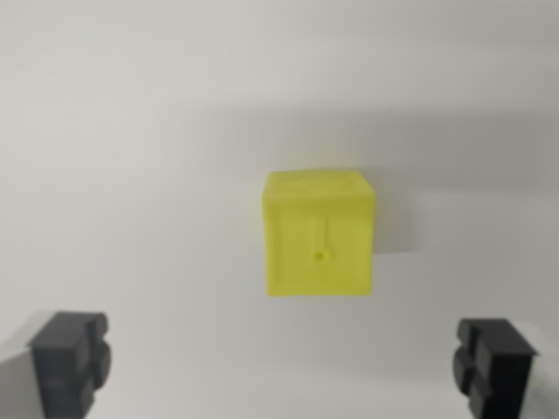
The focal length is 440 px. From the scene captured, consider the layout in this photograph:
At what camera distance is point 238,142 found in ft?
0.837

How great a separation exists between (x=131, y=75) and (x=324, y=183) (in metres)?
0.122

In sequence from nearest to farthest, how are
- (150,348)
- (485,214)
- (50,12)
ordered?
(50,12) → (485,214) → (150,348)

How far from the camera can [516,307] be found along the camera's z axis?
282 mm

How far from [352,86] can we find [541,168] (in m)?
0.119

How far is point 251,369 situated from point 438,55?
0.225 m

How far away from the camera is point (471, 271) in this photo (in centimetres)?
27.6

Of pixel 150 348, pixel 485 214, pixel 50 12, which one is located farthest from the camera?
pixel 150 348

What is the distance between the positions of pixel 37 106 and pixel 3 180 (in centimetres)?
5.0

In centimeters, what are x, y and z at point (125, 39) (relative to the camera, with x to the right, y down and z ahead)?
(-8.7, -9.3, 24.1)

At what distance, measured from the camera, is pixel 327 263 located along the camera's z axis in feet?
0.735

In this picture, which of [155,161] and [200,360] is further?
[200,360]

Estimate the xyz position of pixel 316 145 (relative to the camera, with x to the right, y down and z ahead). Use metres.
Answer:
(0.018, -0.038, 0.255)

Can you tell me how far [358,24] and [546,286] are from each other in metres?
0.196

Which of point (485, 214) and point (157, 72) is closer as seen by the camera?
point (157, 72)

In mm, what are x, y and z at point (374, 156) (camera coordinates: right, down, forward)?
(51, -31, 257)

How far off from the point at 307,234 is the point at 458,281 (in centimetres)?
11.8

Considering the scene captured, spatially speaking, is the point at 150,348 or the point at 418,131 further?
the point at 150,348

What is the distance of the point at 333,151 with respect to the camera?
0.840 feet

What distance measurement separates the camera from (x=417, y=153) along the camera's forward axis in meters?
0.256

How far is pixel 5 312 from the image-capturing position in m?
0.288

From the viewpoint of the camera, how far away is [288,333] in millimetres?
289

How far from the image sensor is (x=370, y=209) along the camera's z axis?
217 millimetres
